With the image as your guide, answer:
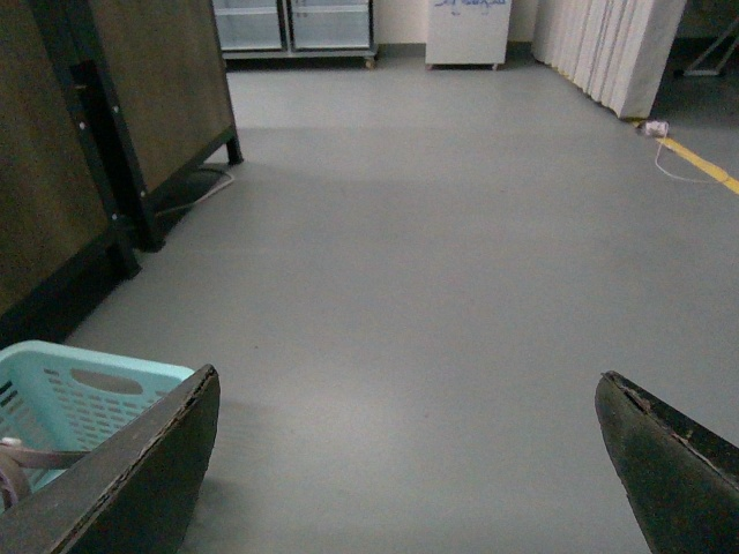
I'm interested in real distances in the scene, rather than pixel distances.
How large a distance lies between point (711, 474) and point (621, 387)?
2.3 centimetres

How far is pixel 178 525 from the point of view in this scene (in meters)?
0.08

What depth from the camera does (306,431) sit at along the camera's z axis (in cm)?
71.2

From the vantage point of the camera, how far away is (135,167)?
1.05m

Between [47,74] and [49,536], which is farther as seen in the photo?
[47,74]

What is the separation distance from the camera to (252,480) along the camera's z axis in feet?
2.11

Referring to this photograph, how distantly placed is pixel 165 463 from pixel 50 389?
622 mm

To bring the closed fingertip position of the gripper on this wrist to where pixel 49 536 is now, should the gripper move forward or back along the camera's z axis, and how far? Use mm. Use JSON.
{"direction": "back", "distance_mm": 43}

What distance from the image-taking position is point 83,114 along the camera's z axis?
0.92 metres

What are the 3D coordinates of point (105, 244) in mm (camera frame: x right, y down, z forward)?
(-577, -84, 996)

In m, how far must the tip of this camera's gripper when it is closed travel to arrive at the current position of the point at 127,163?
1.11

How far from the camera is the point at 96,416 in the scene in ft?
1.91

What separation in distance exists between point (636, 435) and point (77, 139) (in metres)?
1.08

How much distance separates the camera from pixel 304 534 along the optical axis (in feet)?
1.90

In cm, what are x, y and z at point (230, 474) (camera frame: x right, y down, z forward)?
(-19.9, 27.4, 65.1)

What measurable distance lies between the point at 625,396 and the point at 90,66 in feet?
3.74

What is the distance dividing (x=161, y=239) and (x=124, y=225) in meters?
0.13

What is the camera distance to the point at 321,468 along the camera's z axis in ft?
2.16

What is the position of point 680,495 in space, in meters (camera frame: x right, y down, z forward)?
(0.052, 0.036, 0.076)

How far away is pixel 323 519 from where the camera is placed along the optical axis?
595 millimetres

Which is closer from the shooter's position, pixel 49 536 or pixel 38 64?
pixel 49 536

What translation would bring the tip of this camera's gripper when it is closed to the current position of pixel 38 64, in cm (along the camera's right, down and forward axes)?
(-60.1, -41.4, 71.5)

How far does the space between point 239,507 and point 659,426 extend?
2.100ft
